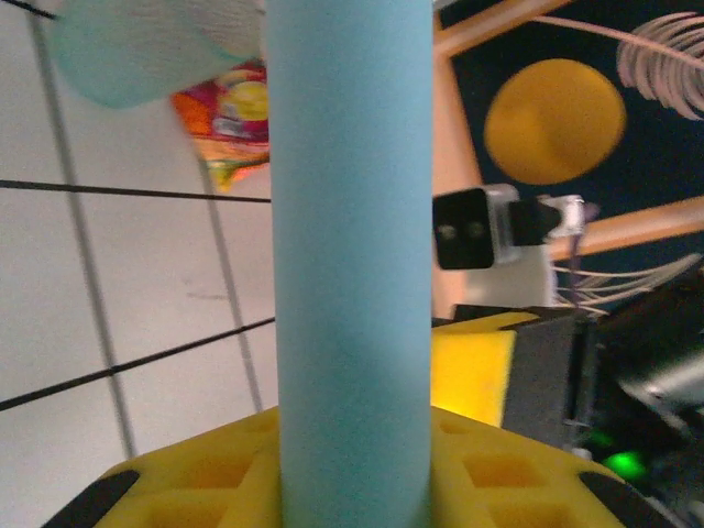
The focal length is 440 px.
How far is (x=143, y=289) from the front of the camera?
0.26 meters

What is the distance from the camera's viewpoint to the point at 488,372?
135 millimetres

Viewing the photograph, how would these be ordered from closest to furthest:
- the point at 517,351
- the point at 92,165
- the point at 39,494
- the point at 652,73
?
the point at 517,351 < the point at 39,494 < the point at 92,165 < the point at 652,73

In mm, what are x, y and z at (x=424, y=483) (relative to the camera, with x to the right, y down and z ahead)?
(11, 32, 63)

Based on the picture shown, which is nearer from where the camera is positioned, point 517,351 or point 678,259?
point 517,351

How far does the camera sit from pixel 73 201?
0.23m

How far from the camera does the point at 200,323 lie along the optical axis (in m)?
0.29

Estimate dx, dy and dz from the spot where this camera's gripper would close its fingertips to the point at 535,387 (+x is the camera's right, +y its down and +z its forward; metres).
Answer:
(0.060, 0.006, 0.051)

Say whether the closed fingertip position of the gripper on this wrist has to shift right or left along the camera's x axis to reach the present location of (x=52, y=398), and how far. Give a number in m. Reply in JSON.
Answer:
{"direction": "left", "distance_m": 0.141}

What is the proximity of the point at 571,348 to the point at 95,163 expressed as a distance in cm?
25.8

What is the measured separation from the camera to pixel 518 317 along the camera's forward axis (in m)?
0.17

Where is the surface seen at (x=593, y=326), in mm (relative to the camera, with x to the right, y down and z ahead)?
(99, 24, 176)

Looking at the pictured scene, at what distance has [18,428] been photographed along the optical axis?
188 millimetres

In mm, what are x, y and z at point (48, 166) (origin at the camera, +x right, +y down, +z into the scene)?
(-156, -52, 224)

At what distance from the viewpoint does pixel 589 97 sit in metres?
0.60

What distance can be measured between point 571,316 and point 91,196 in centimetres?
24.6

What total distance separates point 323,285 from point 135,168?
261mm

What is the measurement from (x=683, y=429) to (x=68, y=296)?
1.077ft

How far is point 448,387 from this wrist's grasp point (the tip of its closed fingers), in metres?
0.05

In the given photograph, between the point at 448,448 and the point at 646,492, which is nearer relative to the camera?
the point at 448,448

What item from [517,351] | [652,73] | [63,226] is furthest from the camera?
[652,73]

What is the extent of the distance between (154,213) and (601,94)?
1.997 feet

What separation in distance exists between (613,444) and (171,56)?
0.32 metres

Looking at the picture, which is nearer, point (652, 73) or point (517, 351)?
point (517, 351)

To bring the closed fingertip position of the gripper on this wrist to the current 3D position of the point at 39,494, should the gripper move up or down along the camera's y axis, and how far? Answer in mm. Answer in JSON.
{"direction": "down", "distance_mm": 66}

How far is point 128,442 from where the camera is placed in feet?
0.75

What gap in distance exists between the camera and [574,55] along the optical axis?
609 millimetres
